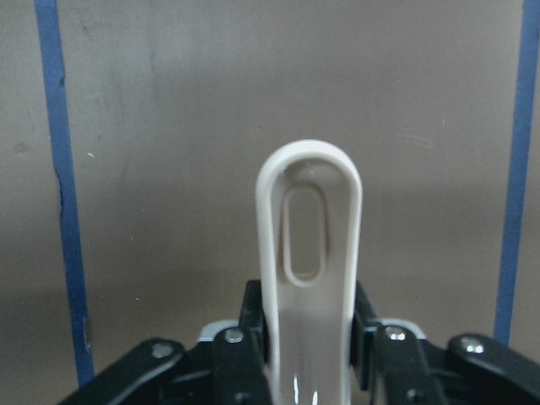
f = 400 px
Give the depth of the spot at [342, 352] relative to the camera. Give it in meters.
0.143
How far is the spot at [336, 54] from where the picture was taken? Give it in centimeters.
19.8
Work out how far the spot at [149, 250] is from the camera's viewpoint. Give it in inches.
8.5
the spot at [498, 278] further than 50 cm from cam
No.
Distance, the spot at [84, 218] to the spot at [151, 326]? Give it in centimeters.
6.9
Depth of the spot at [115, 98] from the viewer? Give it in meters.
0.201
